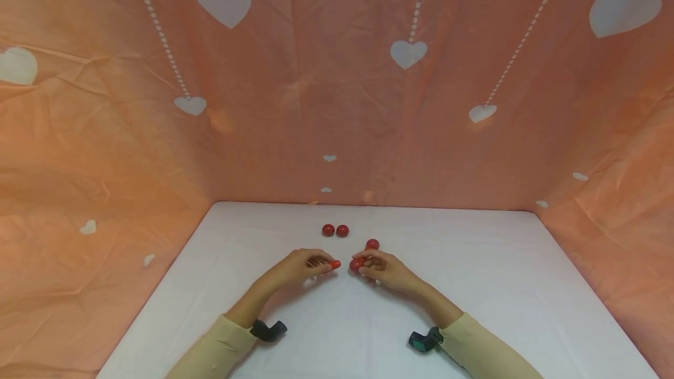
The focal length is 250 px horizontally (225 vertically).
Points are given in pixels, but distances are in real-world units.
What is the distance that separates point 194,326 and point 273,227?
0.292m

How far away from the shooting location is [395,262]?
53.8cm

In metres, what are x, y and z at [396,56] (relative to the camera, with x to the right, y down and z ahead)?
(0.093, -0.243, 0.412)

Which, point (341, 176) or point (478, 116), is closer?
point (478, 116)

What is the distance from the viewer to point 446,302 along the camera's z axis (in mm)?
463

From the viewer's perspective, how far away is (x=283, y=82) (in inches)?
18.08

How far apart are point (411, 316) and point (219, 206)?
2.089 ft

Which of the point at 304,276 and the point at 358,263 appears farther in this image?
the point at 358,263

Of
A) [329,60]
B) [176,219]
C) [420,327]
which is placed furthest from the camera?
[176,219]

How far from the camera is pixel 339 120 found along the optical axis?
0.521m

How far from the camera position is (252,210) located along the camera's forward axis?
767 mm

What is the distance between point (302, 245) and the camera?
25.86 inches

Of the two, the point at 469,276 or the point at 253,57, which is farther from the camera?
the point at 469,276

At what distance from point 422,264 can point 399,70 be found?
47.8 centimetres

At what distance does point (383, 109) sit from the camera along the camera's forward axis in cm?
49.4

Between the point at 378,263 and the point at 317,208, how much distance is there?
271 millimetres

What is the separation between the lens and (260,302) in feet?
1.440

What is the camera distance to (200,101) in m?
0.515

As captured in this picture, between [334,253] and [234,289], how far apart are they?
0.244 metres

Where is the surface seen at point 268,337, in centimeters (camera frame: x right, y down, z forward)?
(-13.3, 30.4, 45.7)

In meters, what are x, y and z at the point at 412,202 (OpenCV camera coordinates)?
(0.219, 0.048, 0.763)

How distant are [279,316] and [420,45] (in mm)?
641

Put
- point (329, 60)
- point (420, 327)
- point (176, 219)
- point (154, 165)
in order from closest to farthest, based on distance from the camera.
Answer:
point (329, 60) → point (420, 327) → point (154, 165) → point (176, 219)
